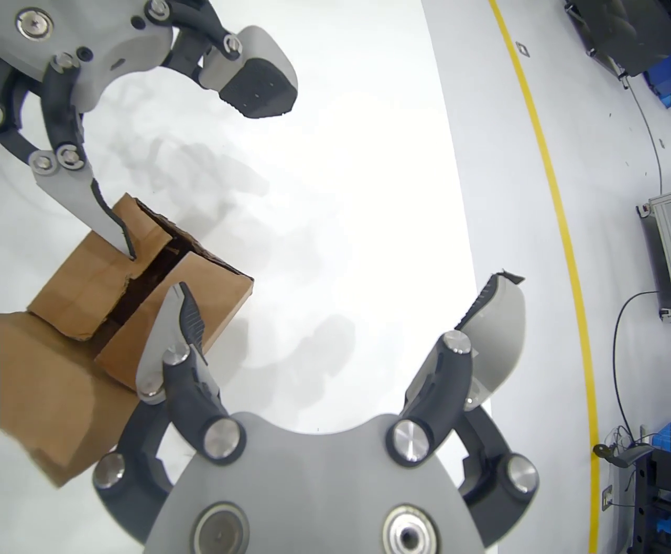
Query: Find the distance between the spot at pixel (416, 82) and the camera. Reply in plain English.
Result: The z-distance from the camera to the spot at pixel (416, 82) is 32.3 cm.
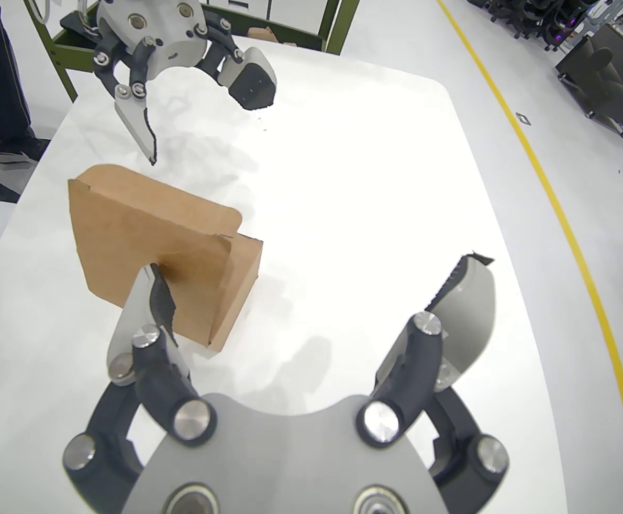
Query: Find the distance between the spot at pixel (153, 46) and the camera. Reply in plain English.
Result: The z-distance from the camera to the spot at pixel (153, 46) is 16.1 cm.
